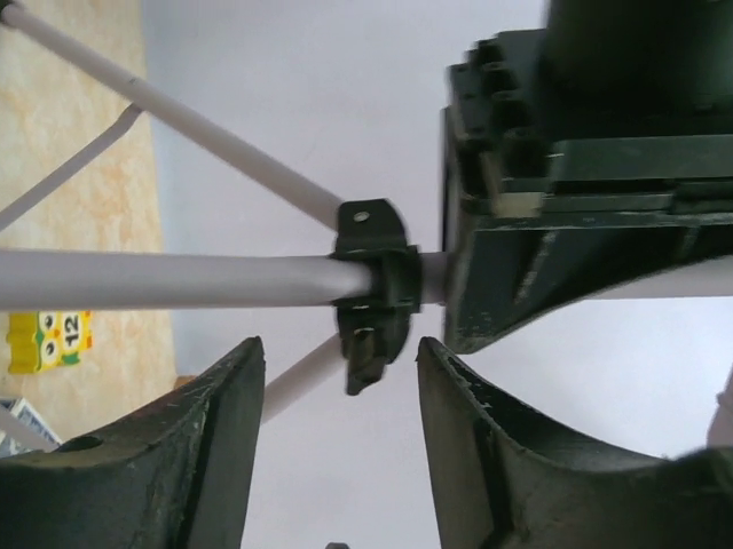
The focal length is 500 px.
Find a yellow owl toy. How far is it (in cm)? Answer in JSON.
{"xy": [48, 336], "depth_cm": 34.1}
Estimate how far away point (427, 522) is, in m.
0.668
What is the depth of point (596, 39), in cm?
10.8
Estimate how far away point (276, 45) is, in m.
0.561
